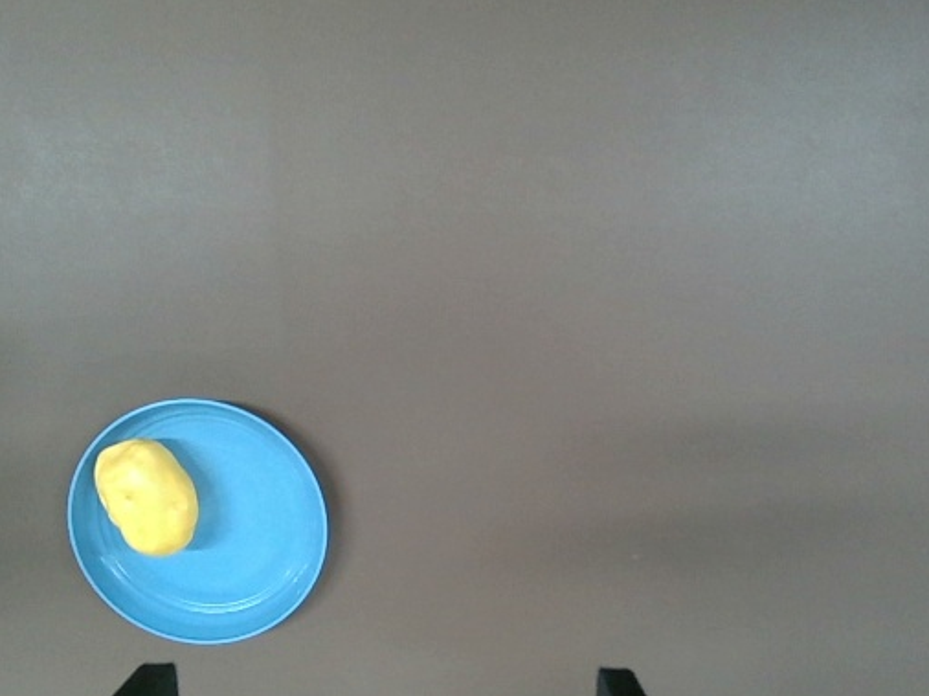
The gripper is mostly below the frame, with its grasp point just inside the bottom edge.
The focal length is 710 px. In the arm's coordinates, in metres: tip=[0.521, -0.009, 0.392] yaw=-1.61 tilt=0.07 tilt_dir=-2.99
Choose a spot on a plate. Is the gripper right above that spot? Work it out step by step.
Plate: pixel (246, 570)
Going straight down, the gripper lands at: (415, 408)
Offset right in the image ≈ -0.138 m
Offset up in the image ≈ -0.131 m
Image right, in the arm's axes = (cos(yaw), sin(yaw)) = (cos(-1.61), sin(-1.61)) = (-0.039, -0.999)
Image up, in the arm's axes = (-sin(yaw), cos(yaw)) = (0.999, -0.039)
Move = offset right × image right + offset up × image up = -0.138 × (-0.039, -0.999) + (-0.131) × (0.999, -0.039) = (-0.125, 0.143) m
New position = tip + move = (0.521, -0.009) + (-0.125, 0.143) = (0.396, 0.134) m
Length of the move = √((-0.125)² + 0.143²) = 0.190 m
Lined up (within 0.02 m)? 0.190 ≥ 0.02, so no
